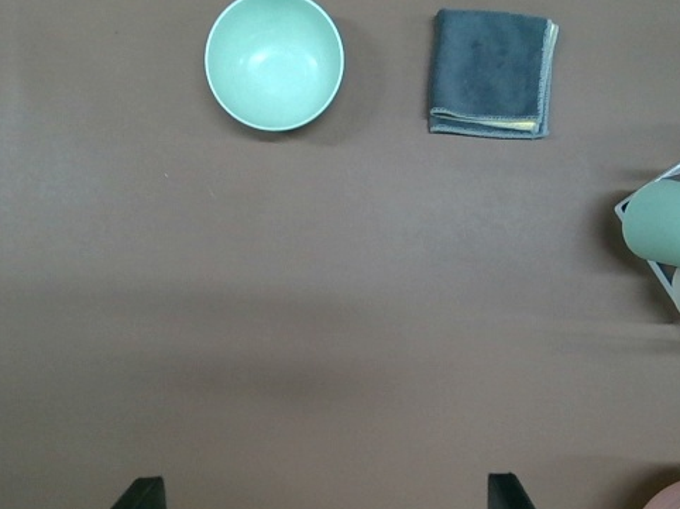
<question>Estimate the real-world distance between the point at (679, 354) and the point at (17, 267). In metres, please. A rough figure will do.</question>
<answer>Roughly 0.73 metres.</answer>
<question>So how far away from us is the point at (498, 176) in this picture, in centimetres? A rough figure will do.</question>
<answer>Its depth is about 58 centimetres.</answer>
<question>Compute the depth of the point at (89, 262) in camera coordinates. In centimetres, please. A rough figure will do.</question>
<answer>61 centimetres.</answer>
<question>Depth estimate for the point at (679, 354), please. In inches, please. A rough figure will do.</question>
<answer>Approximately 22 inches.</answer>
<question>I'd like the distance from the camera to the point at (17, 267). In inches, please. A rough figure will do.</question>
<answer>Close to 24 inches.</answer>
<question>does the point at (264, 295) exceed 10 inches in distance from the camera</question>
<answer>Yes.</answer>
